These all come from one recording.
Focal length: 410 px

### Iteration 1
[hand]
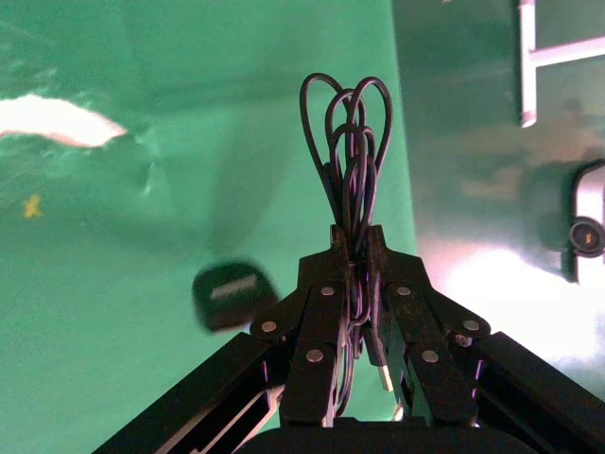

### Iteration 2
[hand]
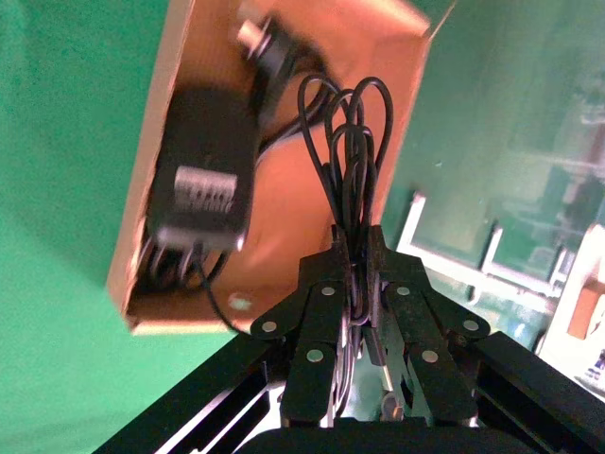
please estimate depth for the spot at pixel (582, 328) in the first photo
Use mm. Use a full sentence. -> The distance between the lens and the spot at pixel (582, 328) in the first photo is 877mm.
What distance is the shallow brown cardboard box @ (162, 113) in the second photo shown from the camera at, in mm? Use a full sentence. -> The scene depth at the shallow brown cardboard box @ (162, 113) in the second photo shown is 232mm.
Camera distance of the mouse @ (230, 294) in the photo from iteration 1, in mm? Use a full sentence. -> The distance from the camera to the mouse @ (230, 294) in the photo from iteration 1 comes out to 380mm.
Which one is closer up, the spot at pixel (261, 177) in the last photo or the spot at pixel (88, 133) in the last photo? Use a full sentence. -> Of the spot at pixel (261, 177) in the last photo and the spot at pixel (88, 133) in the last photo, the one in front from the camera's view is the spot at pixel (88, 133) in the last photo.
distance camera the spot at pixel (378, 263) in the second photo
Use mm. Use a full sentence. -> Seen from the camera, the spot at pixel (378, 263) in the second photo lies at a depth of 124mm.
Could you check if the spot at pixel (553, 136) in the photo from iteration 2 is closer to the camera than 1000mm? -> no
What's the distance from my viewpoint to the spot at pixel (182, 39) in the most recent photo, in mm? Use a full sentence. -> The distance from the camera to the spot at pixel (182, 39) in the most recent photo is 225mm.
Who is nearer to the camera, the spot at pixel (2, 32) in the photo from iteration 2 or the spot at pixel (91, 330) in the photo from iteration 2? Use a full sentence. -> Checking the spot at pixel (2, 32) in the photo from iteration 2 against the spot at pixel (91, 330) in the photo from iteration 2, the one with less depth is the spot at pixel (2, 32) in the photo from iteration 2.
